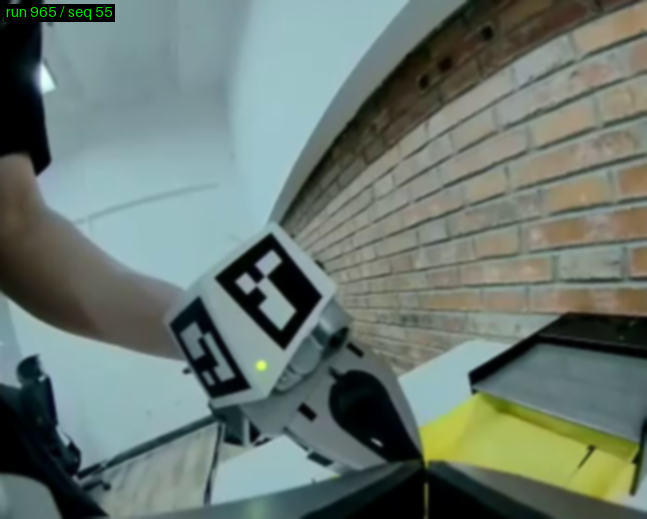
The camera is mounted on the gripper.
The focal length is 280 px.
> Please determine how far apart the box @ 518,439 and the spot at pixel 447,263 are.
Somewhere around 46.1 cm.
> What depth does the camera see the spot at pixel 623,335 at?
I'd say 19.7 cm.
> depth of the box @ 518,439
It's roughly 20.5 cm from the lens.
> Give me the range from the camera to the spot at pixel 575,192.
31.2 cm, roughly.
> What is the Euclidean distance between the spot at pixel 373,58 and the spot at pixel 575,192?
They're about 50.1 cm apart.
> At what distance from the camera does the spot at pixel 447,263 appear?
That's 61.7 cm.
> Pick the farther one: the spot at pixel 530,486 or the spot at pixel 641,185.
That would be the spot at pixel 641,185.
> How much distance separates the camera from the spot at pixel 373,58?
Around 57.5 cm.
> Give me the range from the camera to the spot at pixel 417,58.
I'd estimate 59.0 cm.
